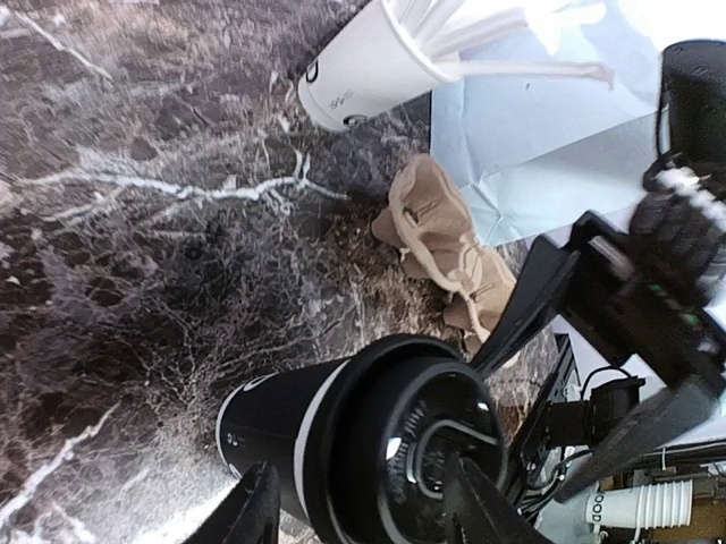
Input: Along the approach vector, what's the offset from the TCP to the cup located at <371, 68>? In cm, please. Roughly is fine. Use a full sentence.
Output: To be level with the cup located at <371, 68>, the gripper must still advance 21 cm.
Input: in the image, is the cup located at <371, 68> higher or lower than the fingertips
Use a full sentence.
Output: In the image, the cup located at <371, 68> appears higher than the fingertips.
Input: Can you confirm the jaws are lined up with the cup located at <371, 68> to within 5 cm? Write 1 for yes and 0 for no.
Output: 0
